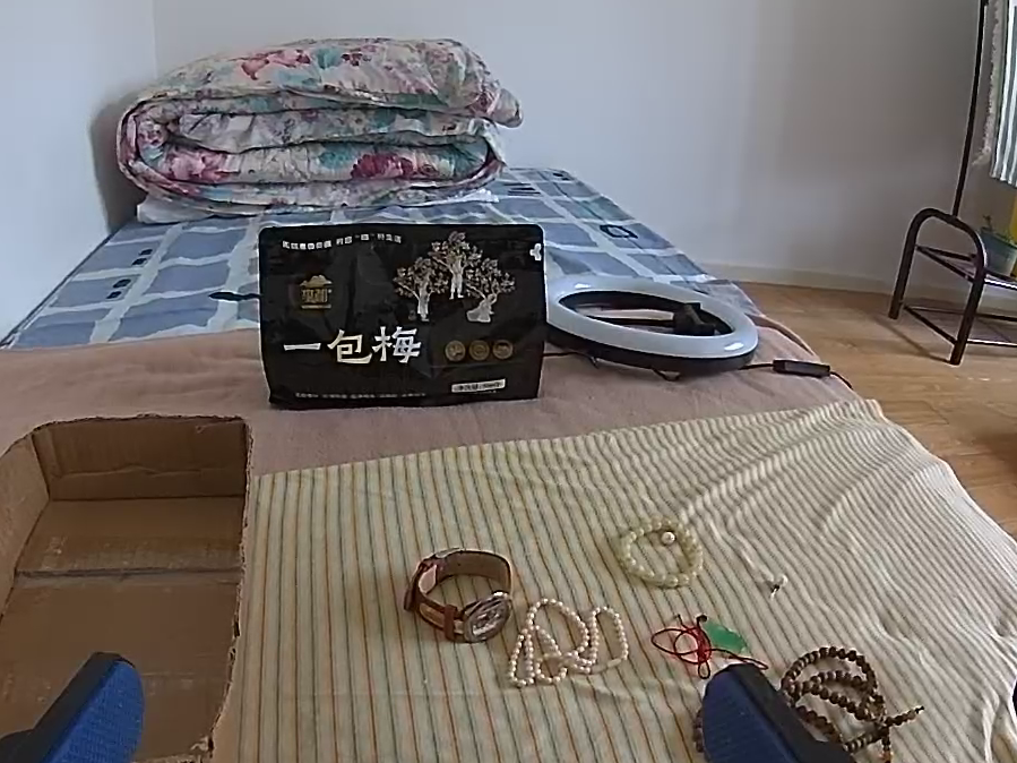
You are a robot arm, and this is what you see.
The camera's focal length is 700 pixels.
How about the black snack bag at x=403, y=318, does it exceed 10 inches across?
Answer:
No
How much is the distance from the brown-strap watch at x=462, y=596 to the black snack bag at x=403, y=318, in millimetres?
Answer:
About 259 millimetres
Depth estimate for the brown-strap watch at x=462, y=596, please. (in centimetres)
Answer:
About 40.4 centimetres
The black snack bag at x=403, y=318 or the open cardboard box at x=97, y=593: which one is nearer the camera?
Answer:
The open cardboard box
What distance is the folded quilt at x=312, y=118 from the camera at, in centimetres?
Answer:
About 115.0 centimetres
